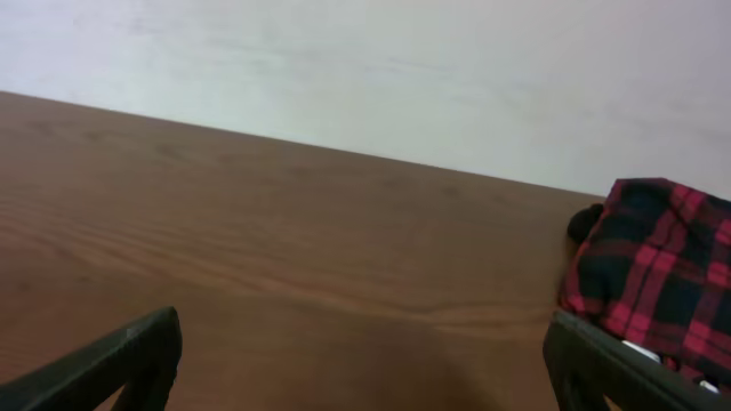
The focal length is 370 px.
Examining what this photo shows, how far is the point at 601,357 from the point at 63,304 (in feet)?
1.177

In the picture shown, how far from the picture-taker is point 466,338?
12.43 inches

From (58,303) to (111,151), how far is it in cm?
29.1

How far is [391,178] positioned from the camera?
1.810ft

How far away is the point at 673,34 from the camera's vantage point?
1.576ft

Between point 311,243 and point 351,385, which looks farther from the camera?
point 311,243

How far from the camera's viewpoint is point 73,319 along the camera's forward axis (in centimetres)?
27.9

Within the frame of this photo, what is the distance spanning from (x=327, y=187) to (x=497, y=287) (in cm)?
25.0

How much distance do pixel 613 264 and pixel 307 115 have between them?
45.6 cm

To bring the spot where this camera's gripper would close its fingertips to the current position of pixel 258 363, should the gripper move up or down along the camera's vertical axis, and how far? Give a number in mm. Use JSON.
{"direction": "down", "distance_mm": 82}

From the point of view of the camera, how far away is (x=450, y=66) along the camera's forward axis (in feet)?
1.753

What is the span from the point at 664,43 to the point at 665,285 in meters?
0.356

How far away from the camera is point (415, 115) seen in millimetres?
575

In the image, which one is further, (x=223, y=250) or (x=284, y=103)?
(x=284, y=103)

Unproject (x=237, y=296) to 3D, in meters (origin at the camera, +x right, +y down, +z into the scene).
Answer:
(-0.109, 0.080, 0.321)

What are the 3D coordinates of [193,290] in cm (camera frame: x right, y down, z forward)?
(-14.6, 7.5, 31.9)

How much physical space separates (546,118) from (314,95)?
354mm

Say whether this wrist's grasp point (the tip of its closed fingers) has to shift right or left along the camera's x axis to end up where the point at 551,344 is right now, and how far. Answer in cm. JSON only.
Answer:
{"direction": "right", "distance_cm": 4.8}

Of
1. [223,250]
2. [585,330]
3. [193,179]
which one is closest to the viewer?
[585,330]

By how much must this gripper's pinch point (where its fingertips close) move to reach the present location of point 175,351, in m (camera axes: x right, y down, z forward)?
(-0.048, 0.003, 0.000)

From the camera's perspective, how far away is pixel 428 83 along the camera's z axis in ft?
1.803

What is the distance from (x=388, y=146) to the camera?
23.84 inches

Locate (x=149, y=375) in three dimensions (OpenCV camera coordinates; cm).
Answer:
(-4.8, 3.9, 8.3)

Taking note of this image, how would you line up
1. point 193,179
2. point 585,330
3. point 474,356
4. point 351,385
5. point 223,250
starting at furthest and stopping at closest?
point 193,179 > point 223,250 > point 474,356 > point 351,385 > point 585,330

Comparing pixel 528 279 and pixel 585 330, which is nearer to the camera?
pixel 585 330

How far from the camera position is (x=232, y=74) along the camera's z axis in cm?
58.1

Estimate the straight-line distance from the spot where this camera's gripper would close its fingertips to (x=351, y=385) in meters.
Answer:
0.195
